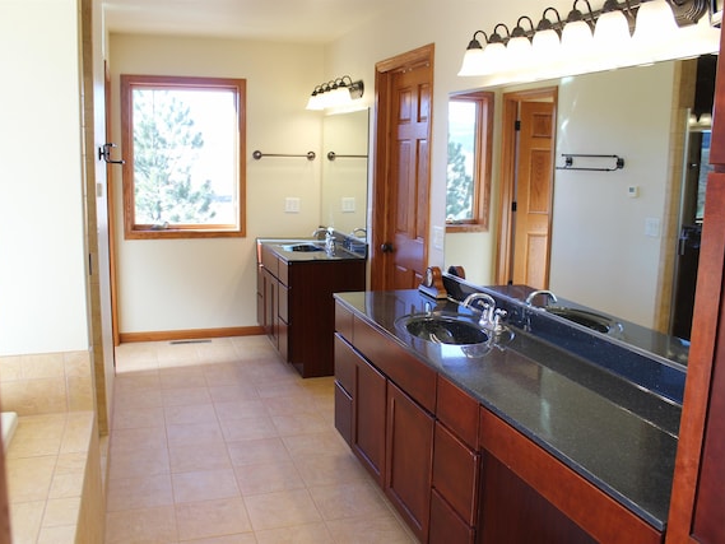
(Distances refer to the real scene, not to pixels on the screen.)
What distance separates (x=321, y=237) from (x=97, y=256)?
109 inches

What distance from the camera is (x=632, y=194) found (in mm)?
2163

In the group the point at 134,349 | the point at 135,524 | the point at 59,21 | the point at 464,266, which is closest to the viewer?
the point at 59,21

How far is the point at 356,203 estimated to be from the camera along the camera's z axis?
482cm

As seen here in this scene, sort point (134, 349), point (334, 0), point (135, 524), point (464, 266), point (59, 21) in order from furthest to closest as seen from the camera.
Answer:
point (134, 349) → point (334, 0) → point (464, 266) → point (135, 524) → point (59, 21)

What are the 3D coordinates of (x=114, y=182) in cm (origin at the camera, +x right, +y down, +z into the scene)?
(-193, -69, 516)

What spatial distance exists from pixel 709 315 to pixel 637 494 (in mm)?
501

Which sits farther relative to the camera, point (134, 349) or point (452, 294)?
point (134, 349)

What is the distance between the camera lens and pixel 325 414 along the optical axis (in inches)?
155

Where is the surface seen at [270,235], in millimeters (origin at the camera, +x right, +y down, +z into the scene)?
(-782, -315, 5686)

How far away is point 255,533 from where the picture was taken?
8.82 ft

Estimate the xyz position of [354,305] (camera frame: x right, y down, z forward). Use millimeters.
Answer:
(-36, 155, 3125)

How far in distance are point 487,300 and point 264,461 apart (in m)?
1.37

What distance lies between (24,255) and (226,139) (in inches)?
133

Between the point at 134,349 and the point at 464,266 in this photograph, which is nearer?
the point at 464,266

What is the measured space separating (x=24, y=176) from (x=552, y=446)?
1.91m

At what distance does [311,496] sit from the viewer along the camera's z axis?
2990mm

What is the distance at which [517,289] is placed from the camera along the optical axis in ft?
9.31

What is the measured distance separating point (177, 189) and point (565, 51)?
3.78m

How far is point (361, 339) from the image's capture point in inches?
118

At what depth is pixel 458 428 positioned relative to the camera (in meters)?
2.12

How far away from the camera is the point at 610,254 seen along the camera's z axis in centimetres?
228

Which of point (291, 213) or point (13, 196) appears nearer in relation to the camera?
point (13, 196)
